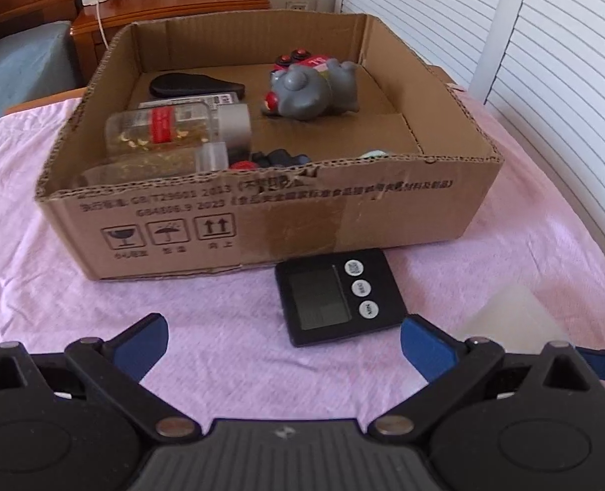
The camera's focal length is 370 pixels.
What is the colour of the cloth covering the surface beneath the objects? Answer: The cloth is light pink.
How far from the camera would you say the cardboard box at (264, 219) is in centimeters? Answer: 18.7 centimeters
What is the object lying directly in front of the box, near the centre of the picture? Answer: A small electronic device with a screen
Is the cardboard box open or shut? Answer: The cardboard box is open at the top.
